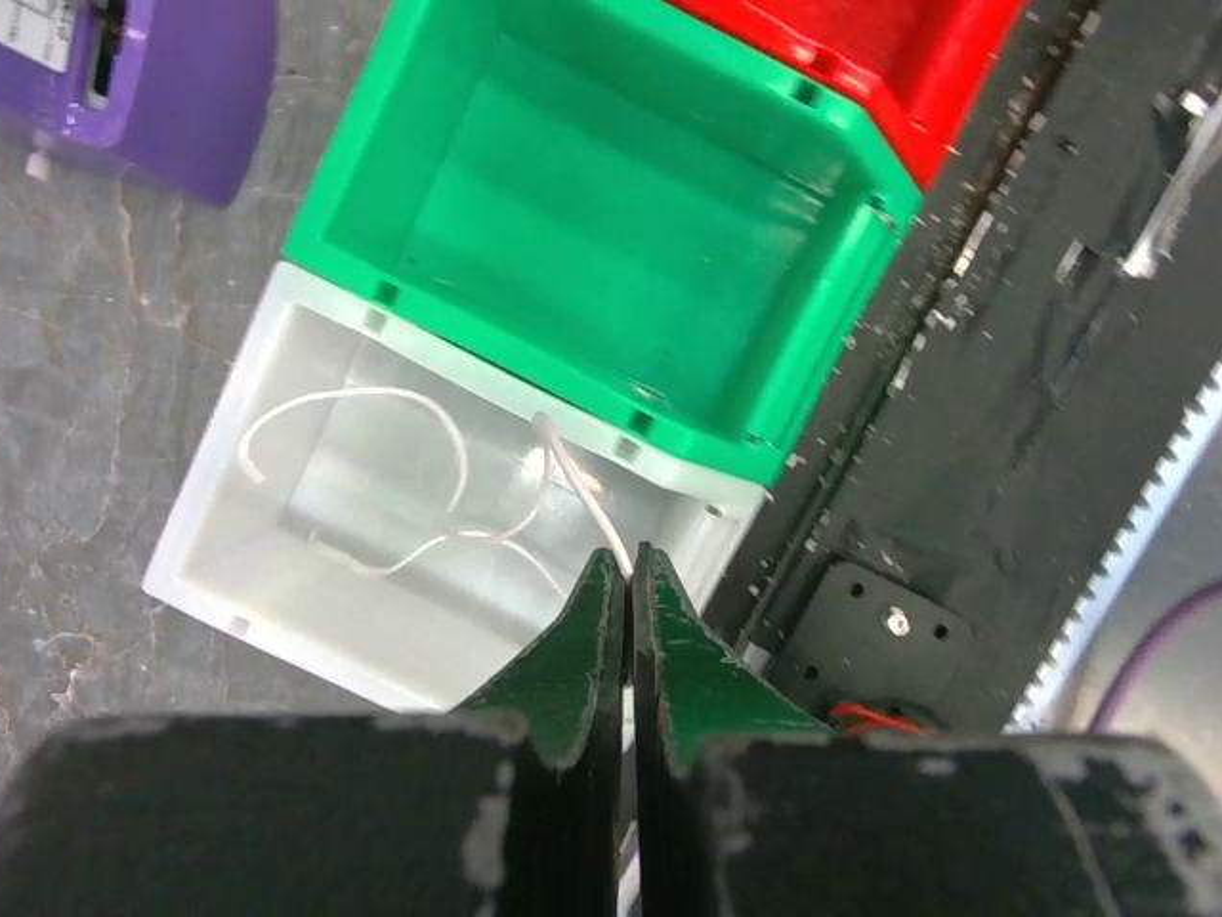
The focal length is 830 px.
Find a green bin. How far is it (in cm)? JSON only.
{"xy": [613, 201], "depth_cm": 32.5}
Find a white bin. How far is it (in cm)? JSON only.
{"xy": [405, 635], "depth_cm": 30.9}
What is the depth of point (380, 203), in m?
0.281
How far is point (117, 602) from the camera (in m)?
0.352
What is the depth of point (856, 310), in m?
0.299
